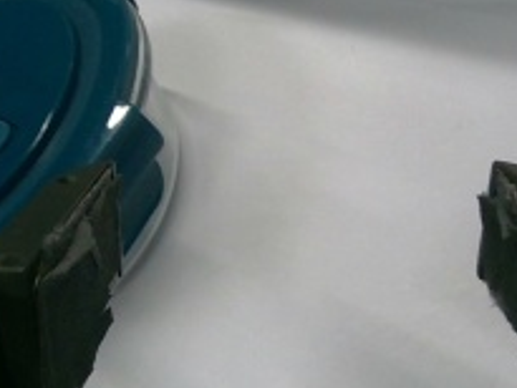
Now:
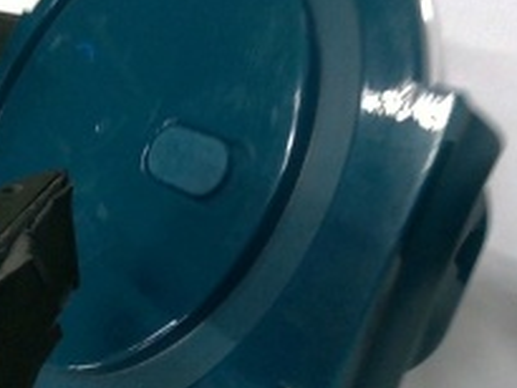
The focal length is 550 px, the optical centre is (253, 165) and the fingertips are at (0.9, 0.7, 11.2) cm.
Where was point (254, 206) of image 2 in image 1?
[17, 159]
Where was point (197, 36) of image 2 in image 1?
[3, 61]
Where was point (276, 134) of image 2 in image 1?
[39, 120]
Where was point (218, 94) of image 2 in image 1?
[11, 96]
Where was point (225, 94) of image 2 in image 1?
[16, 96]
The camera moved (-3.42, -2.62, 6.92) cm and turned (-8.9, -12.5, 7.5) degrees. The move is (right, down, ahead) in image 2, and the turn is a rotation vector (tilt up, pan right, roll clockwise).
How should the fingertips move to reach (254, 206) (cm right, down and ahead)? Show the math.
Same point in image 1: (17, 159)
Lens distortion: small
With the camera's turn undone = (17, 159) rotated by (8.9, 12.5, -7.5) degrees = (143, 98)
Shift in x = 143 - 254 = -111 px
Pixels from centre = 143 - 253 = -110 px
Depth = (focal length * move right - pixels from centre * move ahead) / shift = (550 * (-3.42) - (-110) * 6.92) / (-111) = (-1881 - (-761.2)) / (-111) = -1119.8 / (-111) = 10.1 cm
Right of the camera = (x - centre x) * depth / focal length = (254 - 253) * 10.1 / 550 = 0.0 cm
Down from the camera = (y - centre y) * depth / focal length = (206 - 165) * 10.1 / 550 = 0.8 cm
From the fingertips = (right, down, depth) - fingertips = (0.0, 0.8, 10.1) - (0.9, 0.7, 11.2) = (-0.9, 0.1, -1.1) cm
Would the fingertips close on that exact spot? yes
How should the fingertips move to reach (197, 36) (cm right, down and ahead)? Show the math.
Same point in image 1: (3, 61)
Lens distortion: small
With the camera's turn undone = (3, 61) rotated by (8.9, 12.5, -7.5) degrees = (114, 6)
Shift in x = 114 - 197 = -83 px
Pixels from centre = 114 - 253 = -139 px
Depth = (focal length * move right - pixels from centre * move ahead) / shift = (550 * (-3.42) - (-139) * 6.92) / (-83) = (-1881 - (-961.88)) / (-83) = -919.12 / (-83) = 11.1 cm
Right of the camera = (x - centre x) * depth / focal length = (197 - 253) * 11.1 / 550 = -1.1 cm
Down from the camera = (y - centre y) * depth / focal length = (36 - 165) * 11.1 / 550 = -2.6 cm
From the fingertips = (right, down, depth) - fingertips = (-1.1, -2.6, 11.1) - (0.9, 0.7, 11.2) = (-2.0, -3.3, -0.1) cm
Would the fingertips close on that exact spot? no
